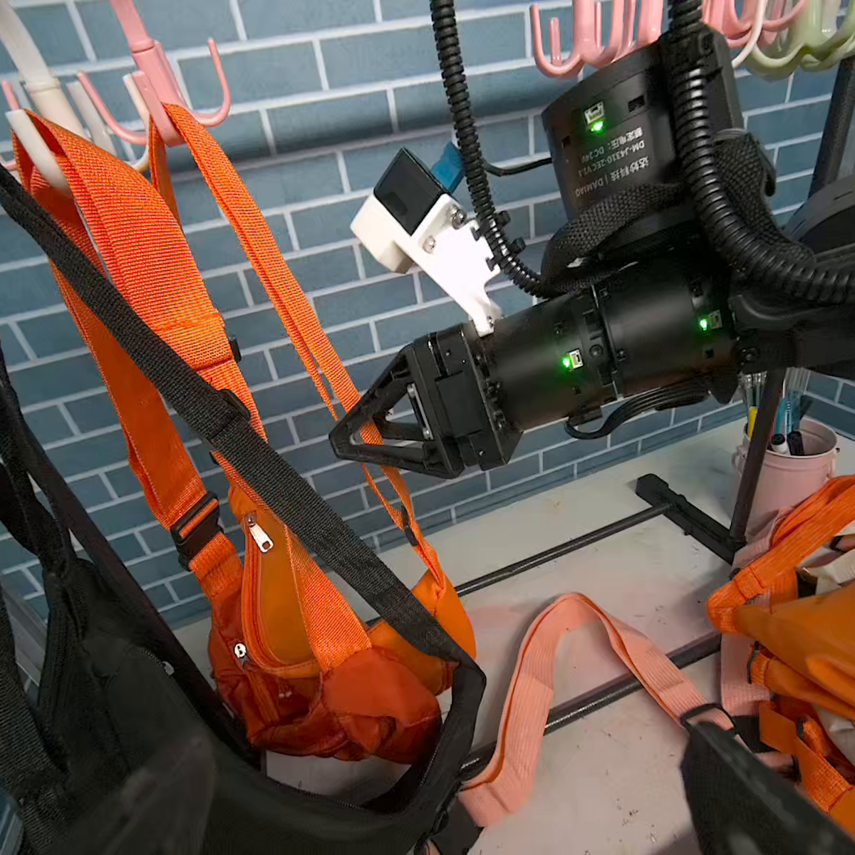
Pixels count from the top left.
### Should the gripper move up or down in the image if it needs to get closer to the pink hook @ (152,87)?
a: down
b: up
b

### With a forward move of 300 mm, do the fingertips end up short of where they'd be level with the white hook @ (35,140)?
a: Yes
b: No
b

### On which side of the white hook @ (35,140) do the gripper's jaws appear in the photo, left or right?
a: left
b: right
b

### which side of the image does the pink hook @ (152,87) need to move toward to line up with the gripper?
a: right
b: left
a

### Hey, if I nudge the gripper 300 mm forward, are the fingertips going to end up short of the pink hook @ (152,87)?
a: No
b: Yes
a

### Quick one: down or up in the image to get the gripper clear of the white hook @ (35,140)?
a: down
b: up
a

